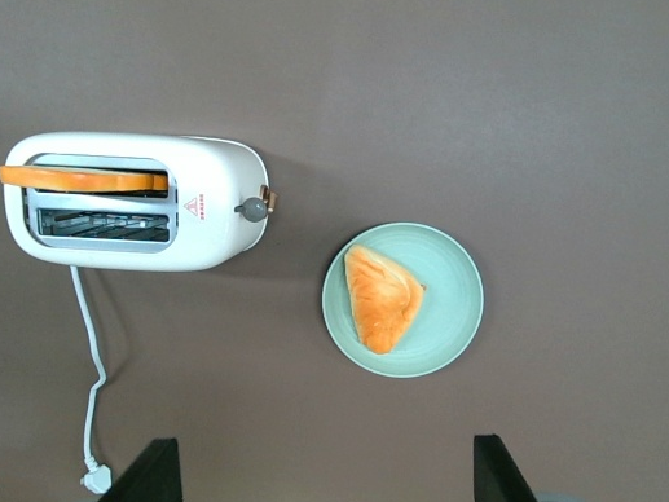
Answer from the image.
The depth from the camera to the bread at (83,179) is 42.2 centimeters.
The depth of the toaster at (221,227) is 48.0 centimeters.
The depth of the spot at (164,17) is 60.3 centimeters.
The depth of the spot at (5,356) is 69.3 centimeters.
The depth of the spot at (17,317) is 68.3 centimeters.
